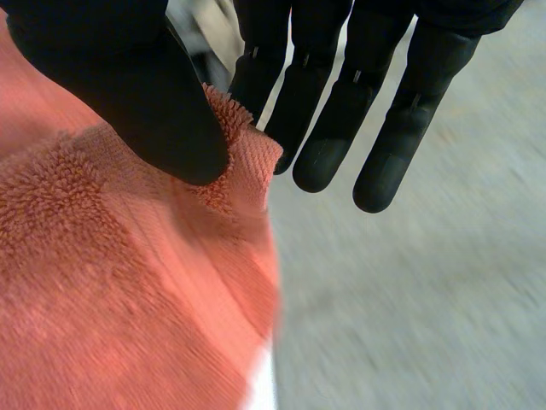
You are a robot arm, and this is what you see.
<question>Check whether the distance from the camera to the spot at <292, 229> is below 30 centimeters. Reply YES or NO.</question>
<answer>NO.</answer>
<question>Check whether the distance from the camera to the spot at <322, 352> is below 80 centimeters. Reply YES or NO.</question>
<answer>YES.</answer>
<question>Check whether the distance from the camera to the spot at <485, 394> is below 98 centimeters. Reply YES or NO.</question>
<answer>YES.</answer>
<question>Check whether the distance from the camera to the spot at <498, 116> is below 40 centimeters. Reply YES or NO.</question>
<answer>NO.</answer>
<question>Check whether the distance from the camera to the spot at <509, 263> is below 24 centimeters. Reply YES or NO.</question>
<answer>NO.</answer>
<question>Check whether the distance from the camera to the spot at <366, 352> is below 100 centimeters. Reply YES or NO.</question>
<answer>YES.</answer>
